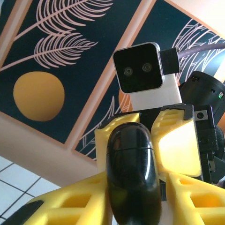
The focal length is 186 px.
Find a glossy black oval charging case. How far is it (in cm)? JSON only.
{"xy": [130, 160], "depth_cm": 7.3}
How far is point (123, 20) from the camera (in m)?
0.627
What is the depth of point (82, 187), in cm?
7.3
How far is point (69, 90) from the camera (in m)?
0.653
